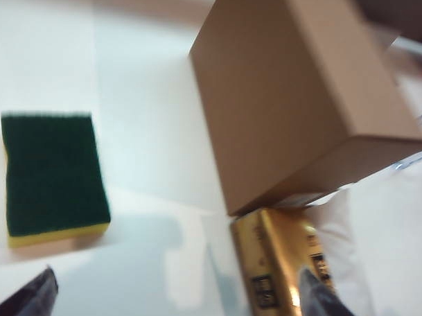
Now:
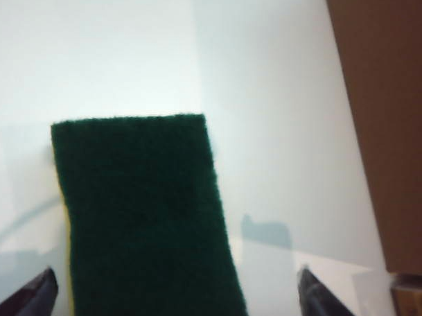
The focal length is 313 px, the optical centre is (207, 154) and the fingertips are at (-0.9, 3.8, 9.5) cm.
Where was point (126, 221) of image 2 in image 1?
[40, 162]
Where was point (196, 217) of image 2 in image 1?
[82, 164]
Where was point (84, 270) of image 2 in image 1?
[16, 181]
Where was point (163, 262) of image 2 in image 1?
[60, 182]
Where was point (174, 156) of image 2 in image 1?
[71, 135]
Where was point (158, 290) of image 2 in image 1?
[56, 194]
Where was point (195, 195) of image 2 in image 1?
[82, 154]
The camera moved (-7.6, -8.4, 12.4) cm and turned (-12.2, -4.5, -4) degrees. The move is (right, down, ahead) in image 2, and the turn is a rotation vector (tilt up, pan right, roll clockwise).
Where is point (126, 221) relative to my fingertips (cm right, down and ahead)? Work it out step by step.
Same point in image 1: (40, 162)
Lens distortion: small
Corrected for the turn = (40, 162) rotated by (12.2, 4.5, 4) degrees = (69, 85)
Disparity in y = 85 − 221 = -136 px
Pixels from centre = 85 − 154 = -69 px
Depth = (focal length × move down − pixels from centre × move ahead) / disparity = (313 × (-8.4) − (-69) × 12.4) / (-136) = (-2629.2 − (-855.6)) / (-136) = -1773.6 / (-136) = 13.0 cm
Right of the camera = (x − centre x) × depth / focal length = (126 − 207) × 13.0 / 313 = -3.4 cm
Down from the camera = (y − centre y) × depth / focal length = (221 − 154) × 13.0 / 313 = 2.8 cm
Offset = (right, down, depth) − fingertips = (-3.4, 2.8, 13.0) − (-0.9, 3.8, 9.5) = (-2.5, -1.0, 3.5) cm
Between the fingers? no
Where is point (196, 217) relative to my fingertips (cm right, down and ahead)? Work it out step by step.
Same point in image 1: (82, 164)
Lens distortion: small
Corrected for the turn = (82, 164) rotated by (12.2, 4.5, 4) degrees = (110, 89)
Disparity in y = 89 − 217 = -128 px
Pixels from centre = 89 − 154 = -65 px
Depth = (focal length × move down − pixels from centre × move ahead) / disparity = (313 × (-8.4) − (-65) × 12.4) / (-128) = (-2629.2 − (-806)) / (-128) = -1823.2 / (-128) = 14.2 cm
Right of the camera = (x − centre x) × depth / focal length = (196 − 207) × 14.2 / 313 = -0.5 cm
Down from the camera = (y − centre y) × depth / focal length = (217 − 154) × 14.2 / 313 = 2.9 cm
Offset = (right, down, depth) − fingertips = (-0.5, 2.9, 14.2) − (-0.9, 3.8, 9.5) = (0.4, -0.9, 4.7) cm
Between the fingers? no
